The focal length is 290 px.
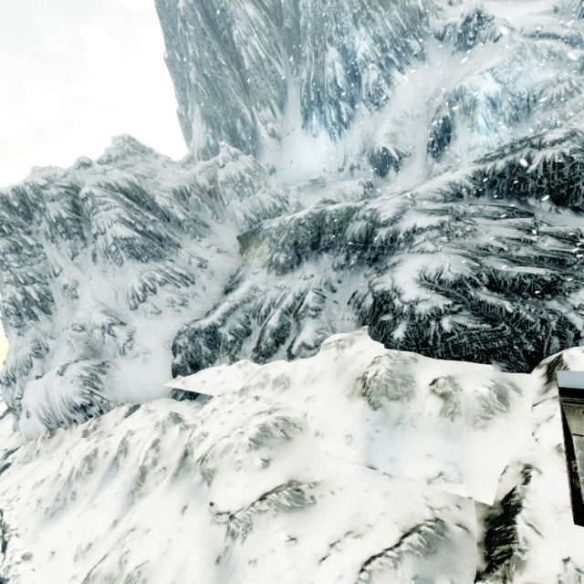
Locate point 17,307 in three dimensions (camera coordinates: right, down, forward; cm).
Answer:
(-1397, 77, 1488)

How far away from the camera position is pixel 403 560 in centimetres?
396

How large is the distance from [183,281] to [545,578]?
15.6 metres

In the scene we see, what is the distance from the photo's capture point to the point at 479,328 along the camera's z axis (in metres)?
6.56

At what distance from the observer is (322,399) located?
24.8 feet

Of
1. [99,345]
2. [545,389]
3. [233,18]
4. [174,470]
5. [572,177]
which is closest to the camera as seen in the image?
[545,389]

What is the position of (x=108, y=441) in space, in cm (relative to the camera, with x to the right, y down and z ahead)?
(-593, 481, 942)

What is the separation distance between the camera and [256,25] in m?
28.6

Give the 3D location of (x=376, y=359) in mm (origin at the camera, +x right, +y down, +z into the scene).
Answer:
(2102, 1671, 7273)

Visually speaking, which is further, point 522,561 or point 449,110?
point 449,110

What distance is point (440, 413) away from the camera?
5.78 m

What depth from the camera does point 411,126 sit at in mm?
20625

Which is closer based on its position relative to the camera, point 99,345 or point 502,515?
point 502,515

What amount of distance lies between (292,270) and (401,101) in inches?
698

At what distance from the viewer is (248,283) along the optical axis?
1409 centimetres

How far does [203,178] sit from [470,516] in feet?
71.7

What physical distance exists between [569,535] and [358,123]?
84.0 ft

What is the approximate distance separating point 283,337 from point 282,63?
30.8m

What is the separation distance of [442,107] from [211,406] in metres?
20.7

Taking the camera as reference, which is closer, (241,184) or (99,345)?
(99,345)

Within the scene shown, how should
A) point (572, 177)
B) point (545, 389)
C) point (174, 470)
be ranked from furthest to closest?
point (572, 177) → point (174, 470) → point (545, 389)

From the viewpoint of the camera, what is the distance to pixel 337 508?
505 centimetres

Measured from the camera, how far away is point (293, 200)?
66.6 feet
